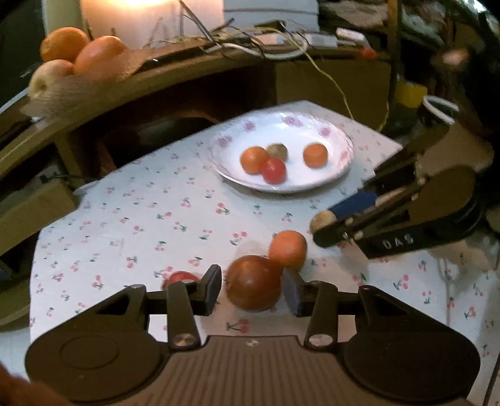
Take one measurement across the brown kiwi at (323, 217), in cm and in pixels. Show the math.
True span ≈ 2.4 cm
Opposite edges: (309, 225), (333, 213)
Span in the image = √((333 - 309)² + (225 - 213)²) = 27 px
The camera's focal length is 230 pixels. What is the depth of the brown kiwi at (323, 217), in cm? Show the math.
Depth = focal length × true span / span in the image = 230 × 2.4 / 27 = 20.4 cm
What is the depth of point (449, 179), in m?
0.10
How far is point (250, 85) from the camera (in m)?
0.47
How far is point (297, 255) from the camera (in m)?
0.18
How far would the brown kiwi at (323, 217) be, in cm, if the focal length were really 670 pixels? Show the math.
Depth = focal length × true span / span in the image = 670 × 2.4 / 27 = 59.6 cm
